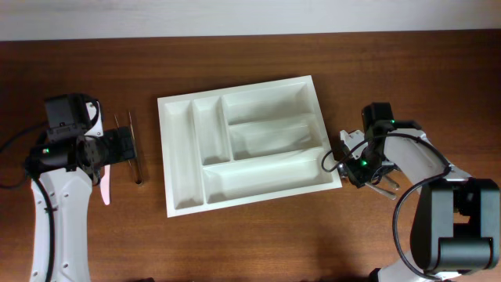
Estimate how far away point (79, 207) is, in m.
0.475
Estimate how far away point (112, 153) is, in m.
0.687
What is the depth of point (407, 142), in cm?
59.9
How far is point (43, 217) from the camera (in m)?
0.449
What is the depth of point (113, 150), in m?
0.687
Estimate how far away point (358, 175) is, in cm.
82.3
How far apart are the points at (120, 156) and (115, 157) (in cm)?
1.0
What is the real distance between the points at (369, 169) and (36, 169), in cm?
63.7
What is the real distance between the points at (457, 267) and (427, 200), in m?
0.098
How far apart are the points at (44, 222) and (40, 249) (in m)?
0.035
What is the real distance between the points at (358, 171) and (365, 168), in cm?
2.6
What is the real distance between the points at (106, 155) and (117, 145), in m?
0.029
